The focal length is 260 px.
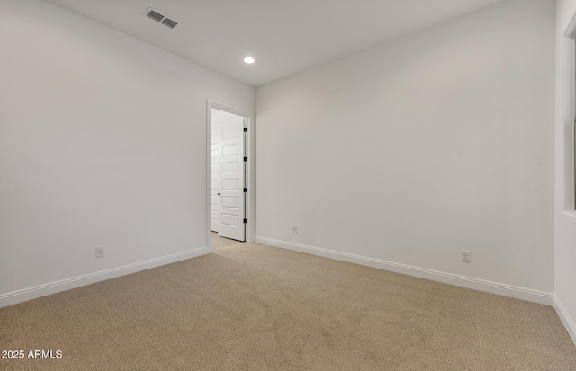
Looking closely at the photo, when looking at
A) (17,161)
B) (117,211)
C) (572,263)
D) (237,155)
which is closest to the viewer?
(572,263)

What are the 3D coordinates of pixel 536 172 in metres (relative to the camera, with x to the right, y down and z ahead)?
(2.35, -0.12, 2.43)

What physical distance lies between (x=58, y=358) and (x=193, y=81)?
11.5ft

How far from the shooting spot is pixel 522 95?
2.49 meters

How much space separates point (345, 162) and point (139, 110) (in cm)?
285

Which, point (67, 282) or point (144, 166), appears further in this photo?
point (144, 166)

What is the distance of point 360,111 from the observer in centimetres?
360

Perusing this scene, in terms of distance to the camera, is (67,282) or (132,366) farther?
(67,282)

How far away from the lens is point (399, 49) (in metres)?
3.25

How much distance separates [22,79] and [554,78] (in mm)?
4982

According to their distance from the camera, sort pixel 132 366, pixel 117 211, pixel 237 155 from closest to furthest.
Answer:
pixel 132 366, pixel 117 211, pixel 237 155

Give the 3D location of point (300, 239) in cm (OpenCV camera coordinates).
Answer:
(20, 89, 426)

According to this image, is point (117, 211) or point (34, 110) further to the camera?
point (117, 211)

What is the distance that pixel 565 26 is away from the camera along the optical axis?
2.07 meters

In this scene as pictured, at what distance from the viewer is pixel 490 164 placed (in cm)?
265

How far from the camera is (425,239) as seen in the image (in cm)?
305

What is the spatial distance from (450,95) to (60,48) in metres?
4.22

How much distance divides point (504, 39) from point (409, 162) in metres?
1.48

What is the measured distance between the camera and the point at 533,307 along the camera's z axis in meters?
2.32

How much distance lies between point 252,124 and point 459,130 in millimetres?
3349

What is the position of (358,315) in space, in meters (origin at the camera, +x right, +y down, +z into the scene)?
(0.60, 1.11, 2.19)

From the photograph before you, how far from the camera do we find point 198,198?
3.99m

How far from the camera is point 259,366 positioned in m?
1.58
